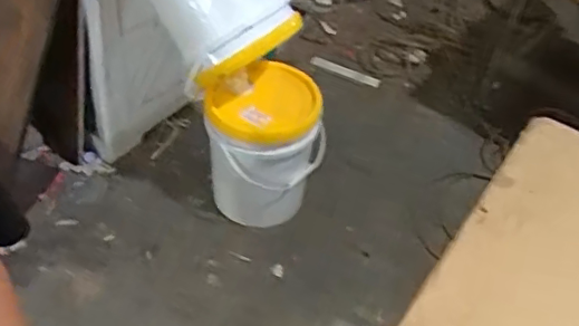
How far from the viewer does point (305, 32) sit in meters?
2.352

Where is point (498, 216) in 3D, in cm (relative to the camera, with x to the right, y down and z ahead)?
(24.7, 6.3, 74.8)

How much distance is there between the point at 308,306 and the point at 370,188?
44.5 cm

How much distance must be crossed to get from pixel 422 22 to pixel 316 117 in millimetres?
1093

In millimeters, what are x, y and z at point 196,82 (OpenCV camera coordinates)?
(-230, -201, 1570)

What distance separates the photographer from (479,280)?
68.5cm

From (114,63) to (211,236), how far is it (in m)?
0.557

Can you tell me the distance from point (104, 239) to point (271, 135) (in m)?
0.555

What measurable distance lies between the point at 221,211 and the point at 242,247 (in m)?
0.161

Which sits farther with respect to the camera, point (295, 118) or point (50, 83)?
point (50, 83)

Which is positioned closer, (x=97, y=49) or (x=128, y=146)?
(x=97, y=49)

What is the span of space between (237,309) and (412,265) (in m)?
0.487

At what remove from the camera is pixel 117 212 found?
5.789 feet

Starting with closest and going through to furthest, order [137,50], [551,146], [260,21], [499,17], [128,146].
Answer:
1. [551,146]
2. [260,21]
3. [137,50]
4. [128,146]
5. [499,17]

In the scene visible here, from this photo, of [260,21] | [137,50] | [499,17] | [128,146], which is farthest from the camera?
[499,17]

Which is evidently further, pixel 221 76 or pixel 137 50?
pixel 137 50

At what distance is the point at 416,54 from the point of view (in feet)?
7.316

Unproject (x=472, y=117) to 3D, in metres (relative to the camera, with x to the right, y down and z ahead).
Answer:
(0.602, -0.149, 2.075)

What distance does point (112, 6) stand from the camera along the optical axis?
5.441ft

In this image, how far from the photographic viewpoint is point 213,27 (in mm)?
1550

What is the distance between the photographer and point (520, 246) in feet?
2.362

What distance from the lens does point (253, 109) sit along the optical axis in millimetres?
1534

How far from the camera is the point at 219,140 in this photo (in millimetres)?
1537
